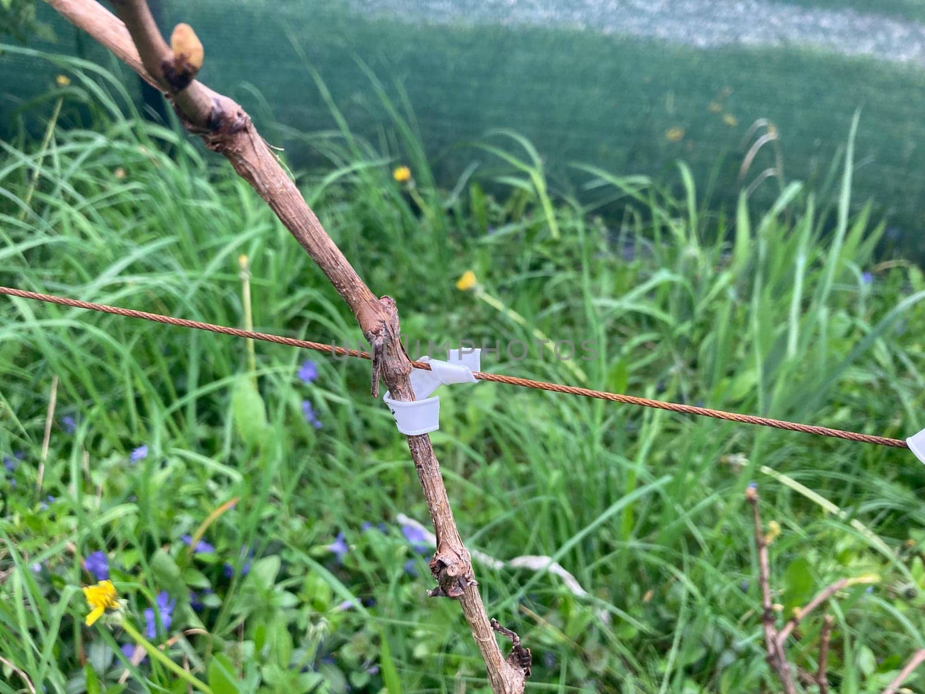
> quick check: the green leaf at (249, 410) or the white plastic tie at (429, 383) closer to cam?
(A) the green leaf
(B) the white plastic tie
(B) the white plastic tie
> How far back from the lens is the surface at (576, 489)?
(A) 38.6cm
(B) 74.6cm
(A) 38.6cm
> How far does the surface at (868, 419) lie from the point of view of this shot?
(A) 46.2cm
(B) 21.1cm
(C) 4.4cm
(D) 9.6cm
(A) 46.2cm
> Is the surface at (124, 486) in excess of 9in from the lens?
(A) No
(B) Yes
(B) Yes
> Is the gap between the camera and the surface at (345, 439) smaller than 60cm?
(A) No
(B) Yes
(B) Yes
